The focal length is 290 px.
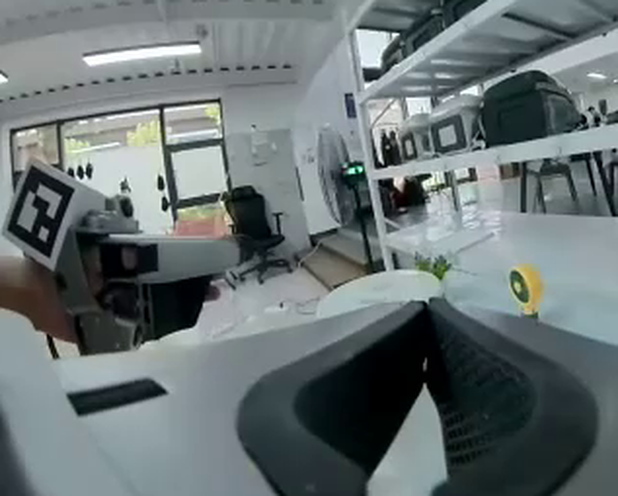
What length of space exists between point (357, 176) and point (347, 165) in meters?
0.12

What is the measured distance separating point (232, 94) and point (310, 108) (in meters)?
1.27

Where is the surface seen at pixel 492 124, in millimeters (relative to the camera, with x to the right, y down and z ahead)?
(629, -420, 831)

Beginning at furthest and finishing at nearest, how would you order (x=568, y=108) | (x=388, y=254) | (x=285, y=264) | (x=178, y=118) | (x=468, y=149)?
(x=178, y=118), (x=285, y=264), (x=388, y=254), (x=468, y=149), (x=568, y=108)

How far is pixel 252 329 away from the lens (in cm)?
257.6

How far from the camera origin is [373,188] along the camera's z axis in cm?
158.2

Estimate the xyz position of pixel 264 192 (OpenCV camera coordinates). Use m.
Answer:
(-0.656, -0.768, 4.401)

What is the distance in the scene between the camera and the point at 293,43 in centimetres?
368.0

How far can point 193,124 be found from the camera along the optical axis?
14.938ft

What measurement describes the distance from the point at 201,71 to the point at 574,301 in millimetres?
5329

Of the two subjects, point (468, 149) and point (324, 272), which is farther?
point (324, 272)

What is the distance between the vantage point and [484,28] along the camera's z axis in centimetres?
65.7

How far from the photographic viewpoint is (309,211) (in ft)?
15.46

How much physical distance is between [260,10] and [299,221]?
2811 millimetres

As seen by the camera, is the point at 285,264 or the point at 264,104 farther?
the point at 264,104

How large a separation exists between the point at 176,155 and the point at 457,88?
4.32m

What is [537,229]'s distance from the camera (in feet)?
3.27

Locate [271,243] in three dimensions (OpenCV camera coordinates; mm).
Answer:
(-454, -55, 3897)

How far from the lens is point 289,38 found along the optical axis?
349.5 centimetres

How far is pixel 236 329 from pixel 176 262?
261.6cm

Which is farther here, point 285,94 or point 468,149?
point 285,94

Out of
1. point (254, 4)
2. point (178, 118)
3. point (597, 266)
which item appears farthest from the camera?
point (178, 118)

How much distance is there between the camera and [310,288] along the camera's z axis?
10.404ft
